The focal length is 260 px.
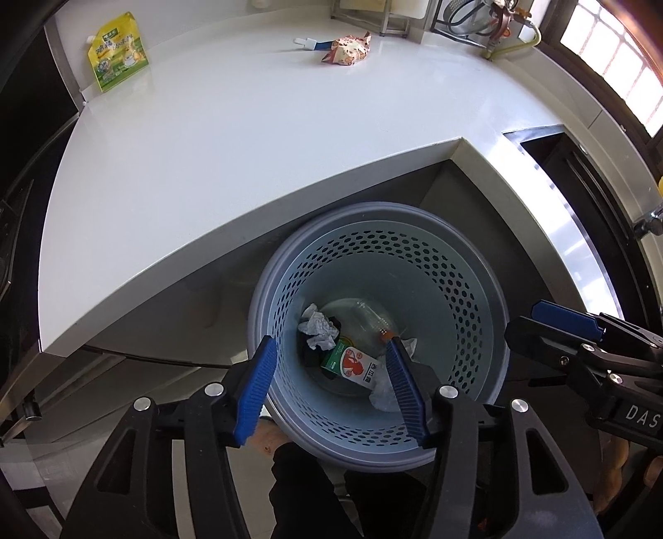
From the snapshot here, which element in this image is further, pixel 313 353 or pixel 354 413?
pixel 313 353

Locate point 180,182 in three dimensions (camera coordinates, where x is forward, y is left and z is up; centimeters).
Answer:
(17.0, 12.3, 7.7)

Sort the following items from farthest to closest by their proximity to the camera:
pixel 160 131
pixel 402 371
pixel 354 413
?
pixel 354 413, pixel 160 131, pixel 402 371

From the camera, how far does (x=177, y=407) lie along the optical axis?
6.9 cm

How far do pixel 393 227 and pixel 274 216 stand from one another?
0.144m

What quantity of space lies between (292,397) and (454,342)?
0.222m

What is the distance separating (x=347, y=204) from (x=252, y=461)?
936mm

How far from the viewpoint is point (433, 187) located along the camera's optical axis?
33.4 centimetres

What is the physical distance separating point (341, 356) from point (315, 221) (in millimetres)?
233

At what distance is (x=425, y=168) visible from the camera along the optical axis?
27.4cm

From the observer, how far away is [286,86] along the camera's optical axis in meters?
0.230

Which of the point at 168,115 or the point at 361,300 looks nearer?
the point at 168,115

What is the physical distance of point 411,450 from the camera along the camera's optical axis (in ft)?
0.623

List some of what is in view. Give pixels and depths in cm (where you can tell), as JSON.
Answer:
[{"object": "yellow-green pouch", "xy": [115, 52]}, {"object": "snack wrapper", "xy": [346, 49]}, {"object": "white counter", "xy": [248, 145], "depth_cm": 18.8}, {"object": "bin", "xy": [476, 290], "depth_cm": 25.9}, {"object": "green-and-red carton", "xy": [352, 363], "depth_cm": 38.7}, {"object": "clear bottle", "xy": [369, 315]}]

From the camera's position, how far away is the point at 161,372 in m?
0.405

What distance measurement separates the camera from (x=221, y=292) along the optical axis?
0.901 feet

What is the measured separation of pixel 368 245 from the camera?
313mm

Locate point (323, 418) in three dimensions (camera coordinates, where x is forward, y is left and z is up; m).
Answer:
(0.251, 0.010, -0.156)
